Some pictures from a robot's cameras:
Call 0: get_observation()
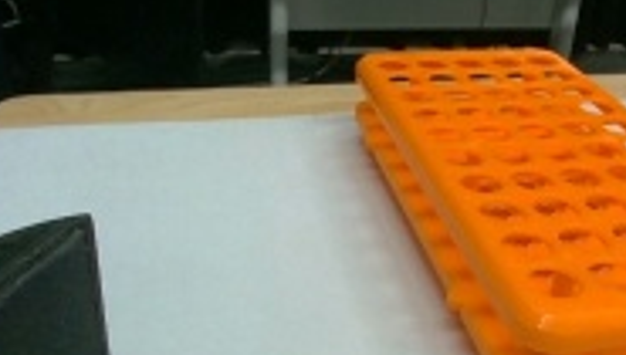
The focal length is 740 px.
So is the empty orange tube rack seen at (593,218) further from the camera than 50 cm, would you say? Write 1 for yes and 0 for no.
0
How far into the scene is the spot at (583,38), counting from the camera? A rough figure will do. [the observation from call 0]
approximately 244 cm
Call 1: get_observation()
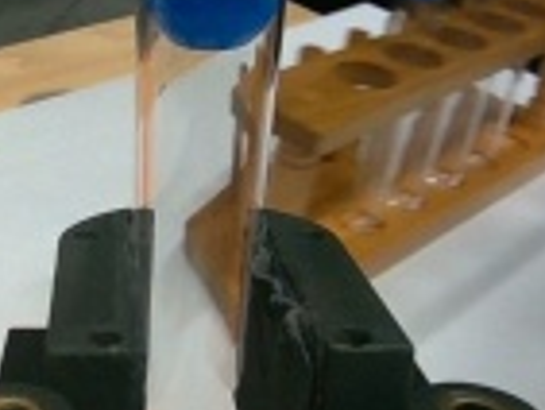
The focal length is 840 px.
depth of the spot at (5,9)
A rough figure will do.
approximately 206 cm
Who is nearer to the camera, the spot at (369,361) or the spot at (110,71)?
the spot at (369,361)
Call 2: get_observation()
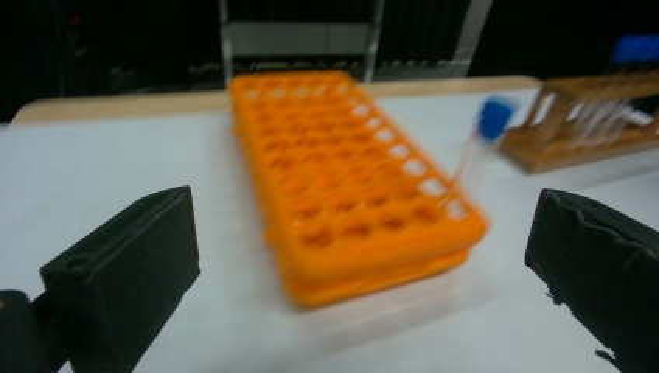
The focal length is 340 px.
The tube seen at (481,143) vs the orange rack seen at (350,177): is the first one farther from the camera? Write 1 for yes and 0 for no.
0
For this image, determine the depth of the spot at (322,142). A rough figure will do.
approximately 26 cm
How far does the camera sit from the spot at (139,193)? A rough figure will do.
approximately 26 cm
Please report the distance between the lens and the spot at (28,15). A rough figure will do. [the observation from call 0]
approximately 194 cm
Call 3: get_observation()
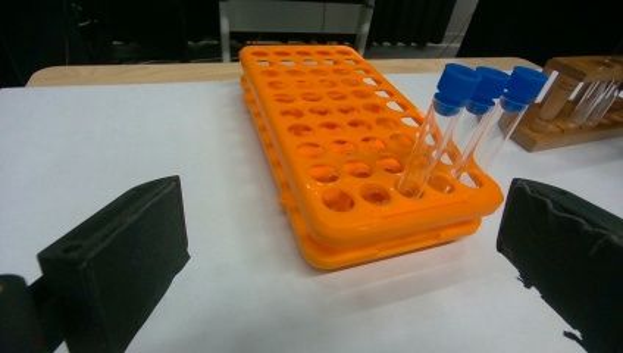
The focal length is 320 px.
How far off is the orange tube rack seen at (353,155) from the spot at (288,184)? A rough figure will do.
approximately 5 cm
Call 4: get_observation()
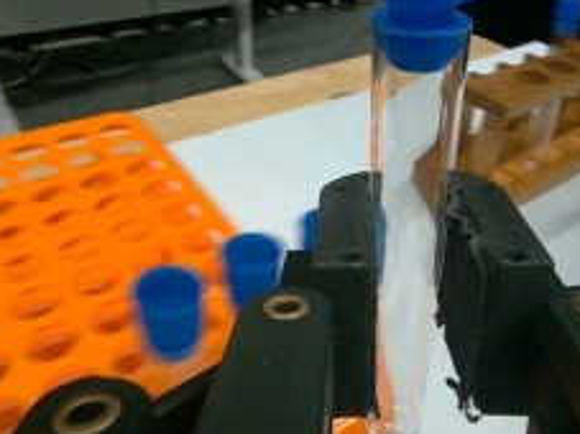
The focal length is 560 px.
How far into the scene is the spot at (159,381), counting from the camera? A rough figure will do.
approximately 20 cm
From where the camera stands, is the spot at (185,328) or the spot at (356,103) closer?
the spot at (185,328)
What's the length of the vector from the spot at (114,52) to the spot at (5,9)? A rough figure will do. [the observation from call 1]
approximately 169 cm
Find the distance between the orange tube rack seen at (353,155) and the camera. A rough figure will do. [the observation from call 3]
approximately 20 cm
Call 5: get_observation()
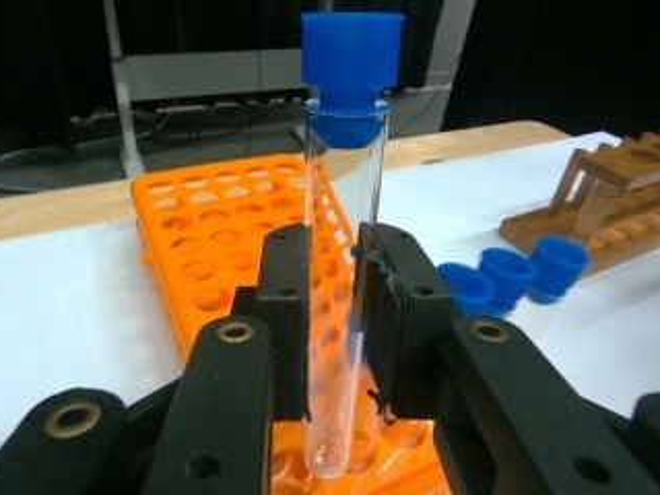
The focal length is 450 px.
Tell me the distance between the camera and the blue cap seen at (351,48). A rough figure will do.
approximately 6 cm
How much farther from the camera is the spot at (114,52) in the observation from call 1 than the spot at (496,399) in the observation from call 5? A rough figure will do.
46 cm
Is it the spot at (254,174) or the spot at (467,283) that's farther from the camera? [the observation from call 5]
the spot at (254,174)
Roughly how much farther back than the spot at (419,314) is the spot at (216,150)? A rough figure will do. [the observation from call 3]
approximately 9 cm
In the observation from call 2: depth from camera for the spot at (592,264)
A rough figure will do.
approximately 7 cm
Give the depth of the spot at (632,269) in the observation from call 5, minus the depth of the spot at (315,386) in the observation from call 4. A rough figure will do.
30 cm
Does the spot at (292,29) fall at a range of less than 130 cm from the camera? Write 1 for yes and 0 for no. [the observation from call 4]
0
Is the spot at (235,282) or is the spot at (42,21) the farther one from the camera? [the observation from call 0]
the spot at (42,21)
